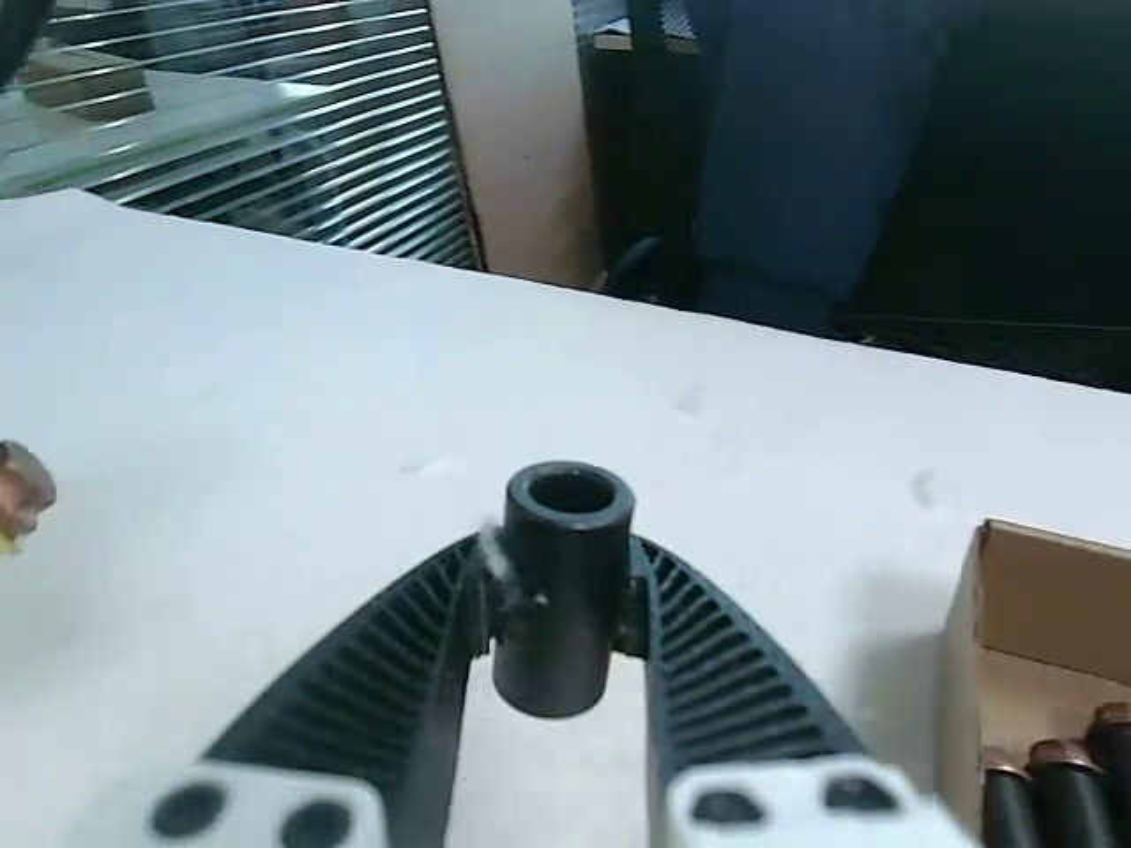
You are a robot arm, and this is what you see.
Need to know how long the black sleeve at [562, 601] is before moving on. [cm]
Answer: Somewhere around 4.1 centimeters.
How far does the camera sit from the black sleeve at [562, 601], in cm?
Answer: The depth is 11.9 centimeters.
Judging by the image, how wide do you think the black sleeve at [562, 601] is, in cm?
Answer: I'd put it at 2.0 centimeters.
